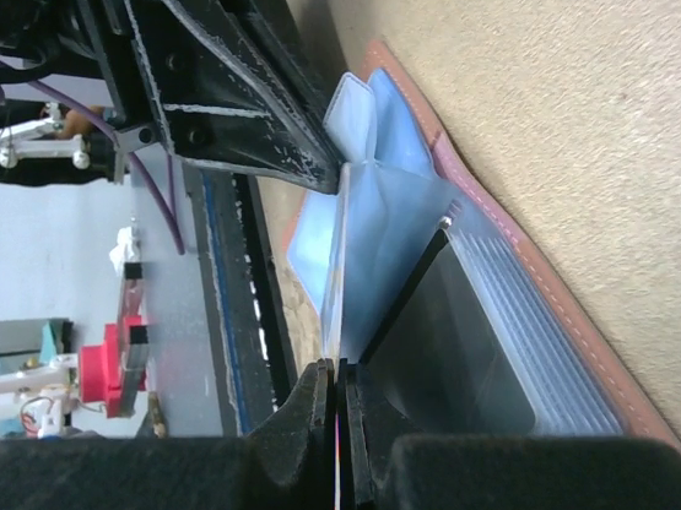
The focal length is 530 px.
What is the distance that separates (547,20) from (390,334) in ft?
0.32

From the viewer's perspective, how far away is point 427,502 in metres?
0.03

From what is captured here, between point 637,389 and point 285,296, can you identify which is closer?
point 637,389

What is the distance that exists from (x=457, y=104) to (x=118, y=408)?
107.3 centimetres

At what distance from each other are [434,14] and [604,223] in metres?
0.09

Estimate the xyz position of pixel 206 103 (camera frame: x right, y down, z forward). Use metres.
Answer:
(-0.051, -0.058, 0.204)

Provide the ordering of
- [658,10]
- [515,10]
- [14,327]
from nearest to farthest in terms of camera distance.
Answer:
1. [658,10]
2. [515,10]
3. [14,327]

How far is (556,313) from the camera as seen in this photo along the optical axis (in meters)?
0.12

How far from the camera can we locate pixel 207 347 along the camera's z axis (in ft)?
1.38

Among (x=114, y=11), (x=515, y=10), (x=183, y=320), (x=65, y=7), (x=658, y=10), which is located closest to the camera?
(x=658, y=10)

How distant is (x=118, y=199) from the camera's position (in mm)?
2997

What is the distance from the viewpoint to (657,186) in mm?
98

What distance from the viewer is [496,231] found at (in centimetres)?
13.4

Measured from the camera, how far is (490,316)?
4.95 inches

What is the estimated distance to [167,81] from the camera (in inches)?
7.96

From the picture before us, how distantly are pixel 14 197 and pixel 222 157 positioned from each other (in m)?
3.10

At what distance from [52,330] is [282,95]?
2.83 m

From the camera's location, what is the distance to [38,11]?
0.24m

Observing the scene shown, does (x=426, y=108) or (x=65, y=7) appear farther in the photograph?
(x=65, y=7)

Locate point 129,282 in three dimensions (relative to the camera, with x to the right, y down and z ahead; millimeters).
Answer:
(-335, 44, 847)

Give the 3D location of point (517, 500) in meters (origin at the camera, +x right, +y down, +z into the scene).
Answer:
(0.010, 0.015, 0.031)

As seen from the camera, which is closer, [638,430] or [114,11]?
[638,430]

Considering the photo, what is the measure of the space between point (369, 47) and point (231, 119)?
0.195ft
